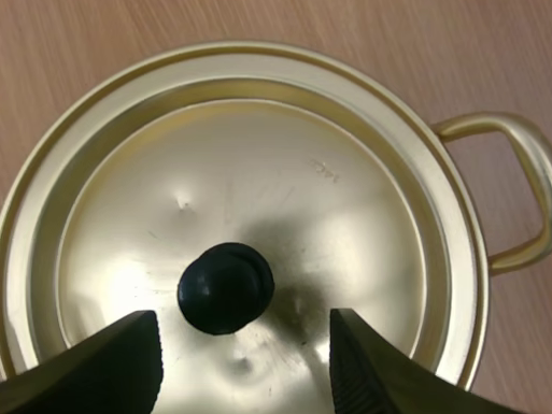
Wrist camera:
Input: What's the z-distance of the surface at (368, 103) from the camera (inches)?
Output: roughly 5.9 inches
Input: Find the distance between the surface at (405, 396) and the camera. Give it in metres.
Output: roughly 0.065 metres
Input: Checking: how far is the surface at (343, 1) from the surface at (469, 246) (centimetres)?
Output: roughly 14.8 centimetres
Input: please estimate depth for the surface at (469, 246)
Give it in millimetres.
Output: roughly 139 millimetres
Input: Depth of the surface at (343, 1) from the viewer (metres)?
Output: roughly 0.220 metres
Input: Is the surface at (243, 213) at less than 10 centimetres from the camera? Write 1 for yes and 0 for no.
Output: 0
